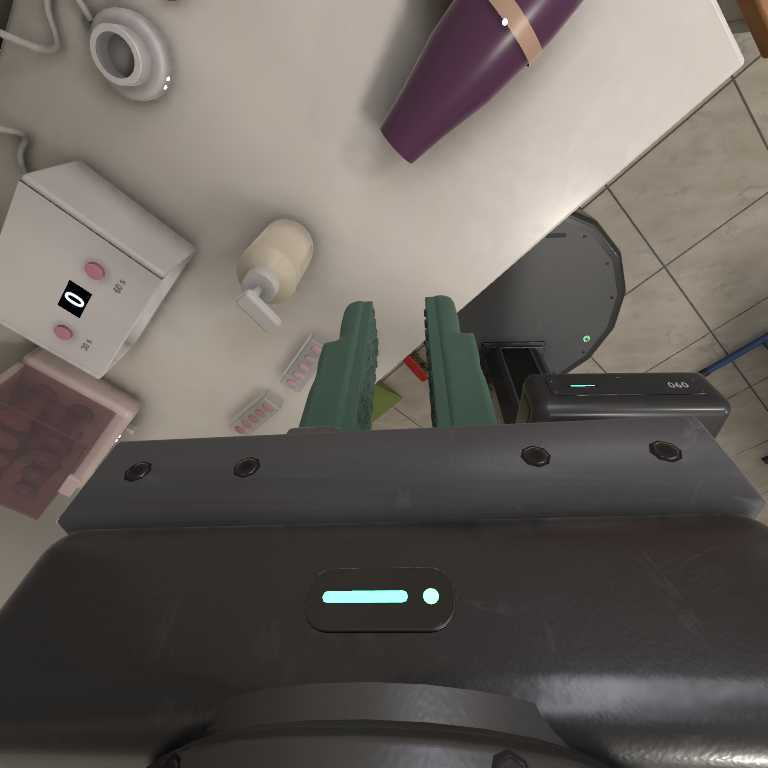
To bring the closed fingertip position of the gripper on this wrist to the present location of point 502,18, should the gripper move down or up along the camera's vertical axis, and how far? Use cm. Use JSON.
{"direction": "up", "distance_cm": 24.6}

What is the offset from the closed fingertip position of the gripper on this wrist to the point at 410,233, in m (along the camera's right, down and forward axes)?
(0.024, -0.149, 0.318)

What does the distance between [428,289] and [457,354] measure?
416mm

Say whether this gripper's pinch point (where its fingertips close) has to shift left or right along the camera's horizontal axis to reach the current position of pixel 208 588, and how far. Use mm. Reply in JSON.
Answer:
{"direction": "left", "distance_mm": 30}

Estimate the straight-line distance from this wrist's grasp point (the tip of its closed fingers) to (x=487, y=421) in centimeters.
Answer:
7.5

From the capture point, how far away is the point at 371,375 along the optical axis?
135 mm

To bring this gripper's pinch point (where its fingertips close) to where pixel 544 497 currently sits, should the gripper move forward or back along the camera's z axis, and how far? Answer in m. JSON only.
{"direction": "back", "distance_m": 0.098}

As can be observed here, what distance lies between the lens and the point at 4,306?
461mm

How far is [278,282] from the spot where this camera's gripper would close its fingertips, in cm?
26.9

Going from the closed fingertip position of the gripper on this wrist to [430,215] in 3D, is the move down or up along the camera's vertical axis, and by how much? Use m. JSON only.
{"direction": "up", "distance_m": 0.165}

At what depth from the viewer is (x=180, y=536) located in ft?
0.209

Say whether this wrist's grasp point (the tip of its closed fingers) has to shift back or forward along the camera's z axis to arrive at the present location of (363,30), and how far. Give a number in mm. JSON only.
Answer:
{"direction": "forward", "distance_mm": 213}

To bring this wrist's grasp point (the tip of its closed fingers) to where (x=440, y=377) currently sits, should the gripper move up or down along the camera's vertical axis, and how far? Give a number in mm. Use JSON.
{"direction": "down", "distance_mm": 22}

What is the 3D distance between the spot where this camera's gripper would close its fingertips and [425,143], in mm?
296

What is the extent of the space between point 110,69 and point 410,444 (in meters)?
0.495

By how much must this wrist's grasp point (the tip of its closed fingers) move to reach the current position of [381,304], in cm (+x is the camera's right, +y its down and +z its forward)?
(-1.0, -7.8, 37.3)

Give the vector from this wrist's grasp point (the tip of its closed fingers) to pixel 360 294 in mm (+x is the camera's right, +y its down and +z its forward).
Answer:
(-36, -89, 365)

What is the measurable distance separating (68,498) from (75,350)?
1030mm

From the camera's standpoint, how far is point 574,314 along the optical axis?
1129 mm

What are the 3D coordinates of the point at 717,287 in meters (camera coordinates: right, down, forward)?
(1.061, -0.307, 1.326)
